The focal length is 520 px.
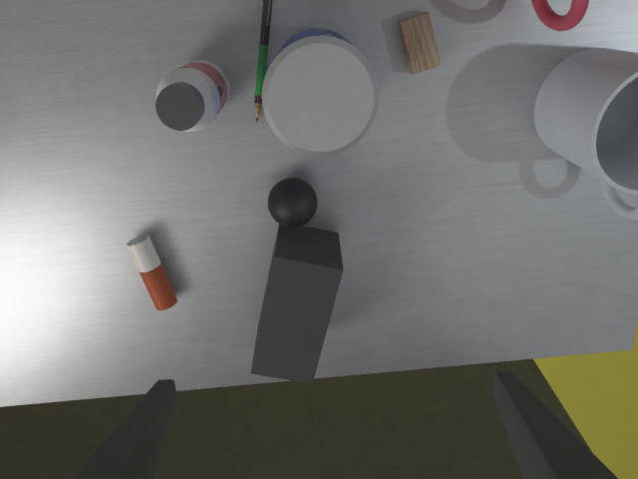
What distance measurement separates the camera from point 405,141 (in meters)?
0.447

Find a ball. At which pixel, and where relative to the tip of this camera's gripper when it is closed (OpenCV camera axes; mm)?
(292, 203), offset (-25, -63, 304)

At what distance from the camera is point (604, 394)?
1353 mm

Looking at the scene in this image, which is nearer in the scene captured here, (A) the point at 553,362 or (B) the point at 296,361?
(B) the point at 296,361

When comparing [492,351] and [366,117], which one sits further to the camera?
[492,351]

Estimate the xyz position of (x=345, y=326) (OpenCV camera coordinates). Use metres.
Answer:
(0.027, 0.088, 0.523)

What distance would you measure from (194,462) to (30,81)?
53.9 cm

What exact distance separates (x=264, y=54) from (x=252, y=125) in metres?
0.059

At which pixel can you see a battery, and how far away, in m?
[152,272], 0.471 m

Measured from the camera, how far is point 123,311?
51.1 centimetres

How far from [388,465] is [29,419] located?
580mm

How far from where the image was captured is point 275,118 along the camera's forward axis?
1.074 feet

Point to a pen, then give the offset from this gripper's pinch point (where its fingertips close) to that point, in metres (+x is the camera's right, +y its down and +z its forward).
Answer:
[262, 54], offset (-0.048, -0.179, 0.289)

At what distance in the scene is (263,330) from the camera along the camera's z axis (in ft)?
1.429

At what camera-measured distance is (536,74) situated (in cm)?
42.6

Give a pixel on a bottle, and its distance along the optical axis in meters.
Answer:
(191, 96), 0.341 meters

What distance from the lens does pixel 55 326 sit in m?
0.516

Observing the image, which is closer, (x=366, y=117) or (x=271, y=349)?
(x=366, y=117)

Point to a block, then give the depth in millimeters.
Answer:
[297, 303], 425 millimeters

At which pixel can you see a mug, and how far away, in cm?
(580, 114), 36.4 cm

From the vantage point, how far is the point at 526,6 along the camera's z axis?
405 millimetres

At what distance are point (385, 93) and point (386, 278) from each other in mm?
174

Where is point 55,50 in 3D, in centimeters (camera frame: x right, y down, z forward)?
(-20.8, -14.9, 41.1)
